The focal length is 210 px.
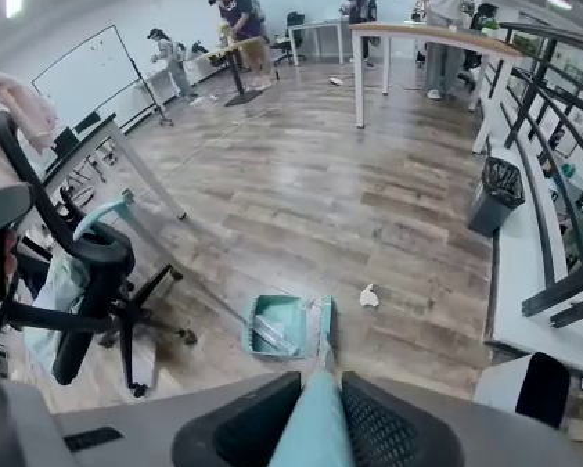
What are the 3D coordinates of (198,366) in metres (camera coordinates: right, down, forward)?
(-0.424, 0.556, 0.773)

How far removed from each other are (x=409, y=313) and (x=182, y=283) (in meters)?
1.118

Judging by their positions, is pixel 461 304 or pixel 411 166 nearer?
pixel 461 304

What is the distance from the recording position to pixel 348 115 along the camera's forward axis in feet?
5.781

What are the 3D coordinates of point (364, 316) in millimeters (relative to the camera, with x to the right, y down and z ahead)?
(284, 322, 739)

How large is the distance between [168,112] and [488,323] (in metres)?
5.216

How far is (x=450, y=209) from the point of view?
3.068 feet

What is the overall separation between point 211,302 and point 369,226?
850mm

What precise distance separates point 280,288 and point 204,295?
15.60 inches

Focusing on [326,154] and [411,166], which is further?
[326,154]

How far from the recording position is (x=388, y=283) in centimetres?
79.4

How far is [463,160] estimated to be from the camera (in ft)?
3.771

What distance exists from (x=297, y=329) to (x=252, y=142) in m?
1.594

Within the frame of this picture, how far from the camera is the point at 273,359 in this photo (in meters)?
0.726

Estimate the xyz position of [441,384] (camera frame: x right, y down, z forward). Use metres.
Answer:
(0.526, 0.527, 0.505)

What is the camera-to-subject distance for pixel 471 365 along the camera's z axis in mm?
505

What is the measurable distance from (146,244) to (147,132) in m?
3.090

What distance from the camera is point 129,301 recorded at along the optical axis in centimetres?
86.0

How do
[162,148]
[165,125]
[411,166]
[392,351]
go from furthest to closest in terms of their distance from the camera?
[165,125] → [162,148] → [411,166] → [392,351]

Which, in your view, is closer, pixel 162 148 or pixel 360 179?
pixel 360 179

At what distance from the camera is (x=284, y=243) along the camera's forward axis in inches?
41.34

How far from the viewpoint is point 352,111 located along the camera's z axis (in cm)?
180.8

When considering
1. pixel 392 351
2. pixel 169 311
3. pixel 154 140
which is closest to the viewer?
pixel 392 351
